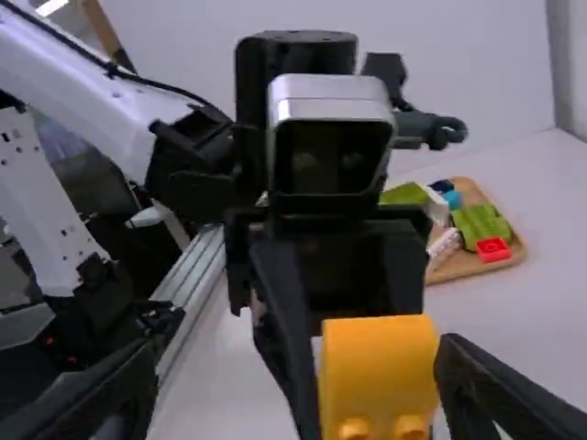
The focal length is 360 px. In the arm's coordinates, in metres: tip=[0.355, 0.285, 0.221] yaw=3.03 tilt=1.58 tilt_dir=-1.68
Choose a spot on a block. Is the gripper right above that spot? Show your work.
Block: pixel (380, 371)
Where the gripper would land: (321, 402)
Gap right in the picture ≈ 0.019 m
Gap up in the picture ≈ 0.000 m
Picture right, in the arm's axes = (cos(yaw), sin(yaw)) = (cos(3.03), sin(3.03)) = (-0.994, 0.111)
Picture up, in the arm's axes = (-sin(yaw), cos(yaw)) = (-0.111, -0.994)
Move = gap right * picture right + gap up * picture up = 0.019 * (-0.994, 0.111) + 0.000 * (-0.111, -0.994) = (-0.019, 0.002) m
Target = tip + move = (0.355, 0.285) + (-0.019, 0.002) = (0.336, 0.287) m
Length of the move = sqrt((-0.019)^2 + 0.002^2) = 0.019 m
Lined up (within 0.02 m)? 0.019 < 0.02, so yes
